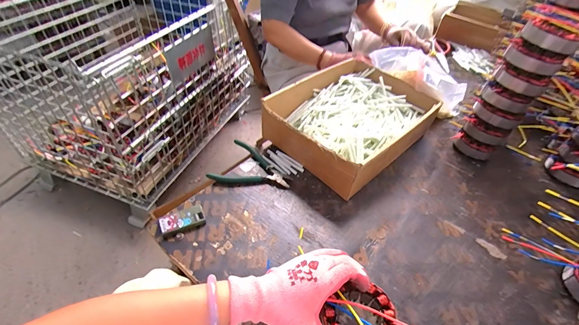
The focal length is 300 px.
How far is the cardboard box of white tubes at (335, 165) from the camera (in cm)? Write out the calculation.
Edge pixels: (270, 93), (377, 175)
Physical size ≈ 28.8 cm
Size in pixels = √((377 − 270)² + (175 − 93)²) = 135 px
Depth = focal length × physical size ÷ size in pixels = 300 × 28.8 ÷ 135 = 64.0 cm
